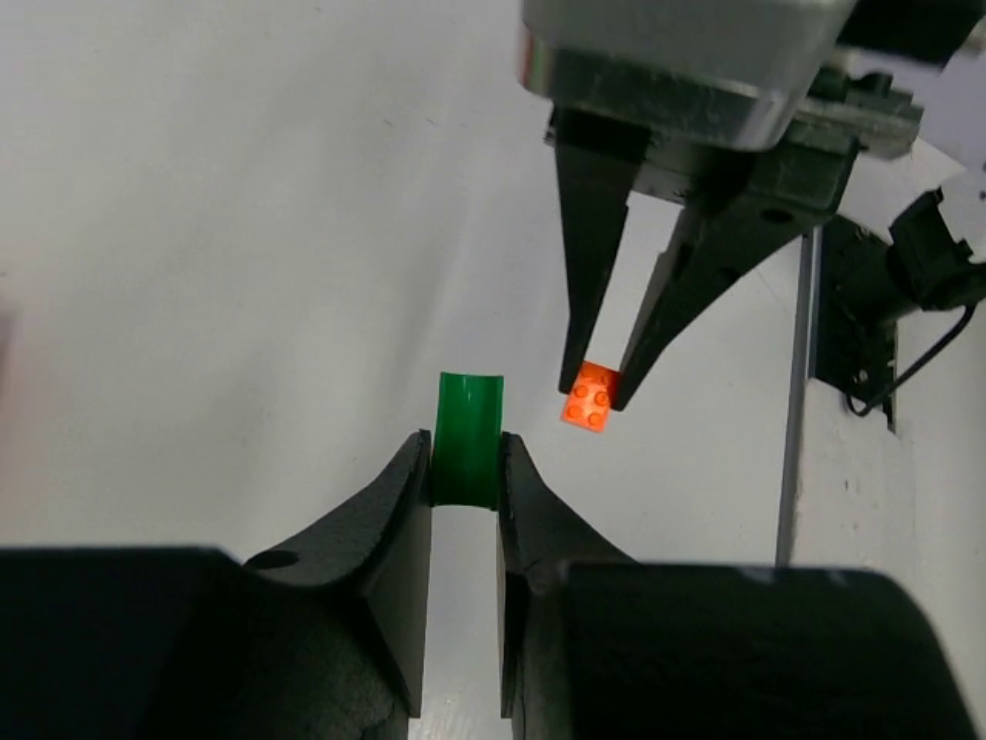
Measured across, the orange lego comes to 0.6 inches.
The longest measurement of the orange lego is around 0.9 inches.
